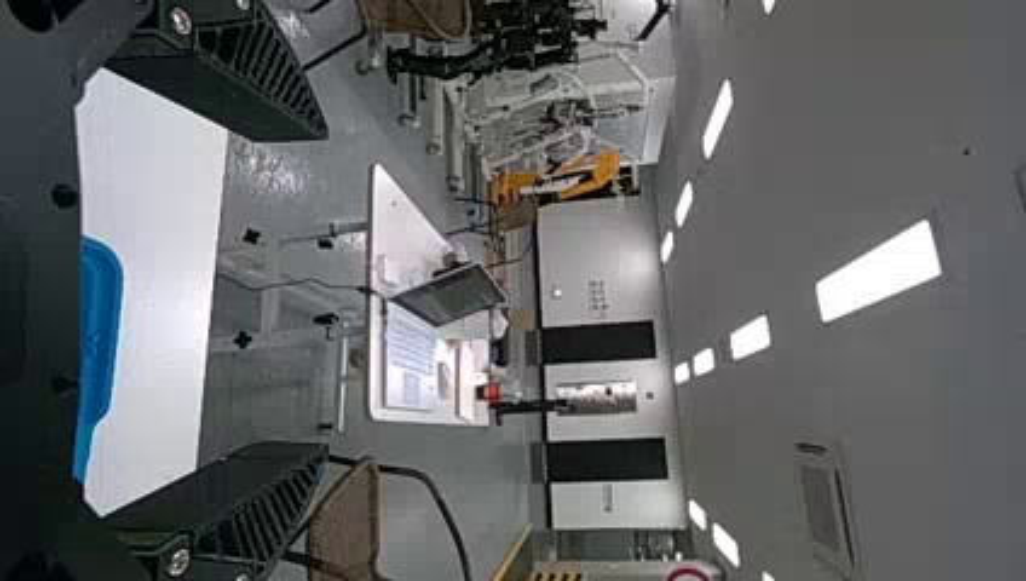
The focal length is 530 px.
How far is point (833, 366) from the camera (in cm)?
343.6
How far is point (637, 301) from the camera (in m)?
9.294
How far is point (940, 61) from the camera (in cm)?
223.1
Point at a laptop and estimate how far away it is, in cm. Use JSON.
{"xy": [460, 294], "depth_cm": 134.7}
